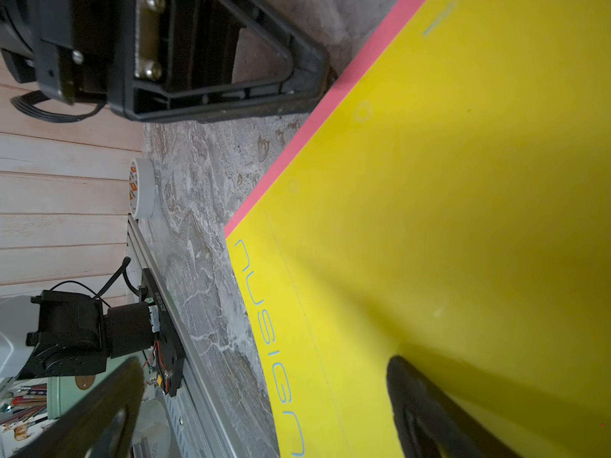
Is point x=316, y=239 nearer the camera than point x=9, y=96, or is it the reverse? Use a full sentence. In the depth comparison of point x=316, y=239 and point x=9, y=96, the closer one is point x=316, y=239.
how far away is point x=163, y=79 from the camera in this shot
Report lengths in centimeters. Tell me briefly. The camera sees point x=163, y=79 at a depth of 10 centimeters.
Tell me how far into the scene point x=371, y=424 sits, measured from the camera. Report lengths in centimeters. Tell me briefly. Point x=371, y=424 has a depth from the camera of 11 centimeters.
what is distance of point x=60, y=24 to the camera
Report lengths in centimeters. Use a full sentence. From the look of it, point x=60, y=24 is 8 centimeters from the camera.
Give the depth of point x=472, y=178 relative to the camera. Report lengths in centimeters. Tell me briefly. The image puts point x=472, y=178 at a depth of 9 centimeters.
